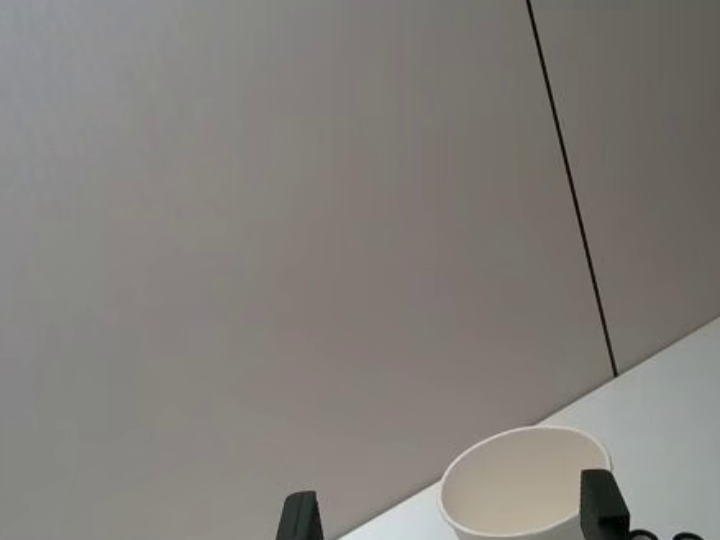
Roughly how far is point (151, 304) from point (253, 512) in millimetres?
170

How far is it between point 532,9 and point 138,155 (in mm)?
322

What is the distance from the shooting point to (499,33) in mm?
505

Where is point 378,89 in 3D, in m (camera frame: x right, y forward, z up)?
(0.014, 0.475, 0.131)

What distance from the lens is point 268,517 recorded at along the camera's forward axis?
48.0 centimetres

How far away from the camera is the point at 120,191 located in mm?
420

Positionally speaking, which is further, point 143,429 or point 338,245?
point 338,245

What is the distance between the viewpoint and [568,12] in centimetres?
52.3

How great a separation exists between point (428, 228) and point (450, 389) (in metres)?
0.135

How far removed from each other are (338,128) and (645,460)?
1.101 feet

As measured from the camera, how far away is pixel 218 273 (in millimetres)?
448

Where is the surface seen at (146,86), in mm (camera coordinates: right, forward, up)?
(-132, 419, 114)

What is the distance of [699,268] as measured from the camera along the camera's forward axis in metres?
0.613

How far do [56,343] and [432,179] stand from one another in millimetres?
281

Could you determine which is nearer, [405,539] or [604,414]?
[405,539]

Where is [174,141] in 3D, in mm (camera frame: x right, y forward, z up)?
(-118, 429, 82)

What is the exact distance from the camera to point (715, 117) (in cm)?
59.4

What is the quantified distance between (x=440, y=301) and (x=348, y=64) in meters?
0.192

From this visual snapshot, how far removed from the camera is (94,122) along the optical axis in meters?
0.411

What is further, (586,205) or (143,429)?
(586,205)

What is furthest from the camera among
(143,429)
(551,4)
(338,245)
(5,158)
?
(551,4)

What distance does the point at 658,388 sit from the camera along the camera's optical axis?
1.795 ft

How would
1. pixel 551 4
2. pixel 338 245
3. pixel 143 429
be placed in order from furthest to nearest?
pixel 551 4 > pixel 338 245 > pixel 143 429
